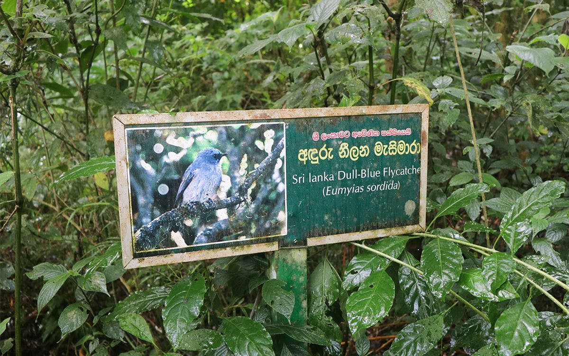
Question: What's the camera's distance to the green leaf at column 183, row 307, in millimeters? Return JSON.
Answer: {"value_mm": 1250}

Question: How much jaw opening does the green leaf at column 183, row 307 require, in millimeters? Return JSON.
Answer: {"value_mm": 63}

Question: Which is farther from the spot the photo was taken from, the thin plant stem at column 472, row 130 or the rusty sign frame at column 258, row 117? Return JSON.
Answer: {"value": "thin plant stem"}

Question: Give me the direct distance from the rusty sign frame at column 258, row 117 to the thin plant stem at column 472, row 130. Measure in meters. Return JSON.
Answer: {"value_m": 0.507}

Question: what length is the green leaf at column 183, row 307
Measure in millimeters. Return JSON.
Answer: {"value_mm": 126}

